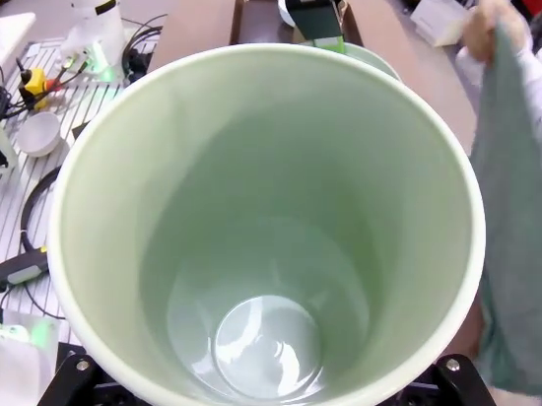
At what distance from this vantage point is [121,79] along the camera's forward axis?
2.665 feet

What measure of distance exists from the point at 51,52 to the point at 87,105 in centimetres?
30.7

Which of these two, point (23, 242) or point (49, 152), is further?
point (49, 152)

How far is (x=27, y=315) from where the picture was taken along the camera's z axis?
52.0 centimetres

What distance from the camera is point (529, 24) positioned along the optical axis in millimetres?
1899

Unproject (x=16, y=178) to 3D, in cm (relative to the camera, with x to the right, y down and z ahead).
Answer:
(-57.0, -5.4, 65.9)

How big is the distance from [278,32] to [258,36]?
0.05 metres

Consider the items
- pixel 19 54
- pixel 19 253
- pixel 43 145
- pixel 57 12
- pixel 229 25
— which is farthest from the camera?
pixel 57 12

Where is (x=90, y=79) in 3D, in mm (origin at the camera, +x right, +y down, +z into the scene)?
(-465, -320, 804)

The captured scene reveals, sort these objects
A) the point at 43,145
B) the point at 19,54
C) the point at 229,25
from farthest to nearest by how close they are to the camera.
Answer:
the point at 19,54 → the point at 229,25 → the point at 43,145

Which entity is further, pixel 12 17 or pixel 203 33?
pixel 12 17

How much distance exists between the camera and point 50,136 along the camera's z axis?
670 millimetres

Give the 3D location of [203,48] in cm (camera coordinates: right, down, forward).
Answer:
(-13.8, -31.8, 68.2)

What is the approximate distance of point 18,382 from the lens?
39.3cm

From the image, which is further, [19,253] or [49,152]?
[49,152]

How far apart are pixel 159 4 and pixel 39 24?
940mm

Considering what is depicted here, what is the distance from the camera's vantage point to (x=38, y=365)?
1.549ft

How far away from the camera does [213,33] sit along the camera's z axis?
28.08 inches

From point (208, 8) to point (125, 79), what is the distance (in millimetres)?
271

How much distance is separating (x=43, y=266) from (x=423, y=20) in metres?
2.71

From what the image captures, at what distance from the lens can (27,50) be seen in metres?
0.86

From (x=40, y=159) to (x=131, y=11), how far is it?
6.355 ft

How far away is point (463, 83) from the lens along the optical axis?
2.16 meters
